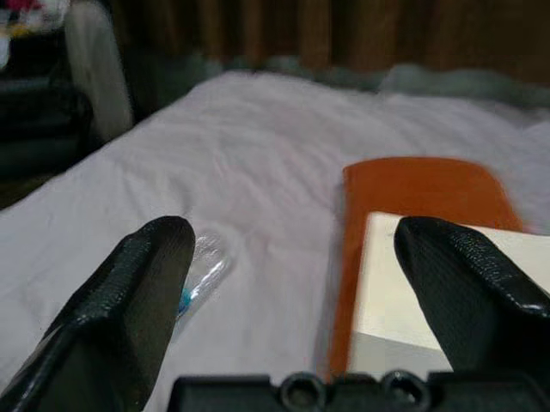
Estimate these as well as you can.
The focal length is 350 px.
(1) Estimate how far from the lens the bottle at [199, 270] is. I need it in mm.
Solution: around 451 millimeters
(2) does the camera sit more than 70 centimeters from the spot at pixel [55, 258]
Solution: no
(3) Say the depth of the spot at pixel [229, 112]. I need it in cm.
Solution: around 85.6 centimeters
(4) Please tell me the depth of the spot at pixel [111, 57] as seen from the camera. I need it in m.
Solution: around 0.756 meters
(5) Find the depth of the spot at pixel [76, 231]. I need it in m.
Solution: around 0.517 meters
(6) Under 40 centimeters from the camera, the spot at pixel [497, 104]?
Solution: no
